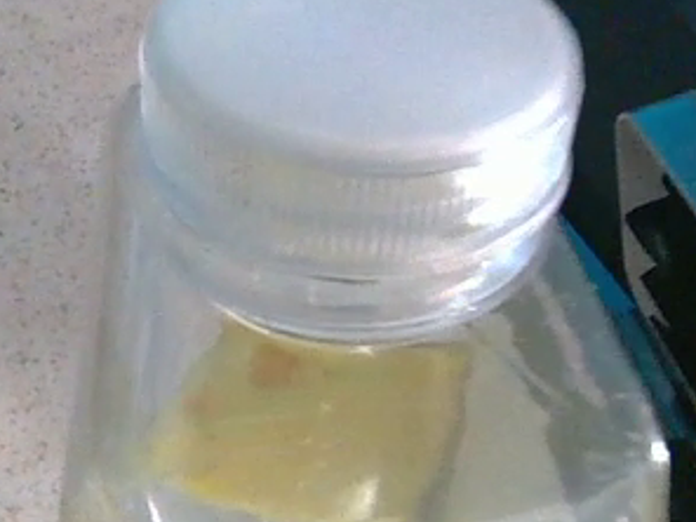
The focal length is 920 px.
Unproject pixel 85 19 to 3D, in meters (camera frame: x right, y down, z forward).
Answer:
(-0.156, -0.144, 0.534)

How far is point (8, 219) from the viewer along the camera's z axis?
44.5 cm

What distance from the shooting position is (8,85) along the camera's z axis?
1.574 feet

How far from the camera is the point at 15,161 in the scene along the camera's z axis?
1.516 ft

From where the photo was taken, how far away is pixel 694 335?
140mm

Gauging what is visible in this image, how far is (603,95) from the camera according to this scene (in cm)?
69.5

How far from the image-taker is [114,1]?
0.554 meters

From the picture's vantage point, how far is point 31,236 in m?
0.449

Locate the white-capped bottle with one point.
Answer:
(356,339)

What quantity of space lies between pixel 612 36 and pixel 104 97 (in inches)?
14.83

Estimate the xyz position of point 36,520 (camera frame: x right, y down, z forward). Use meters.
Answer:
(-0.131, 0.109, 0.390)

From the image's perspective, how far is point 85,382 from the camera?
433 millimetres
